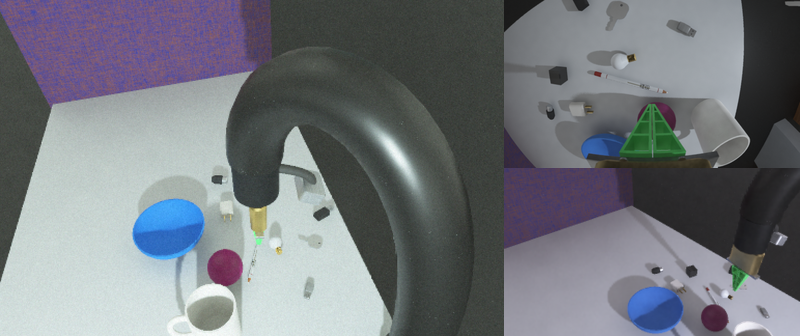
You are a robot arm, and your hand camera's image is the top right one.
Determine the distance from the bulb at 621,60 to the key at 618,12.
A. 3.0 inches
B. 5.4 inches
A.
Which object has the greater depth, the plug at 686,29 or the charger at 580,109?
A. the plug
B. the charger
B.
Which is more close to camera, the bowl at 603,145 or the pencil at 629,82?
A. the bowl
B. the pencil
B.
